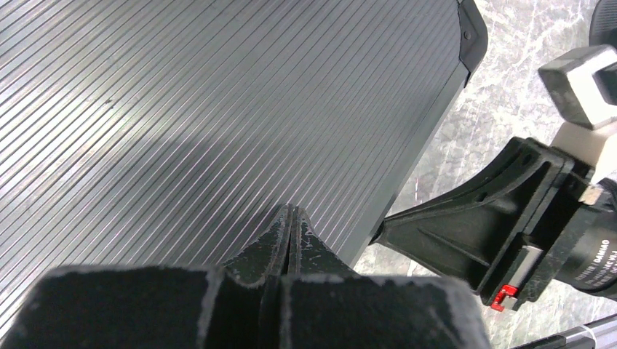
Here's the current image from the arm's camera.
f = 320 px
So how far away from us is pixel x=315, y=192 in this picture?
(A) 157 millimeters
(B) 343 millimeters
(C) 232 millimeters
A
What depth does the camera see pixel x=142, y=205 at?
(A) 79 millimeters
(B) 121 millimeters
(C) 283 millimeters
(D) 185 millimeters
B
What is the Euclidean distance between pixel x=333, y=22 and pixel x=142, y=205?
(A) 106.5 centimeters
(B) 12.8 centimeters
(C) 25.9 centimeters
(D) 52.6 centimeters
B
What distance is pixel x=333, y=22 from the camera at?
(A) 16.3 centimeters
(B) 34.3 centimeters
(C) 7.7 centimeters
A
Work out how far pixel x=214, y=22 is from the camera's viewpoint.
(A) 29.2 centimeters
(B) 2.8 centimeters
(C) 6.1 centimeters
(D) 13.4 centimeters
D
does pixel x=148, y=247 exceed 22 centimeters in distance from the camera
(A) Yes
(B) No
B
